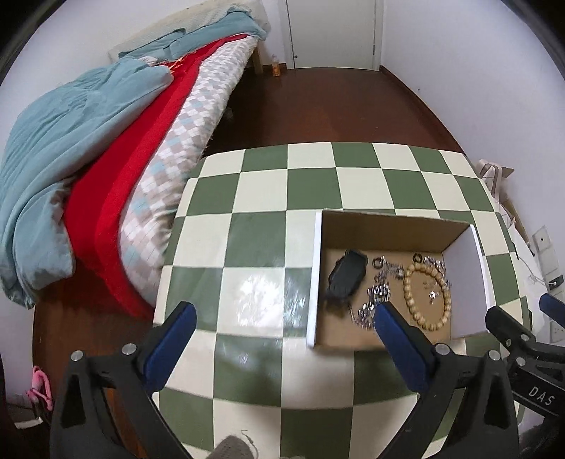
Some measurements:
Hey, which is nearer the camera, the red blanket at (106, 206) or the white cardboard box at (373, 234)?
The white cardboard box.
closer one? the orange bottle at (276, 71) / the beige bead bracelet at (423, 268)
The beige bead bracelet.
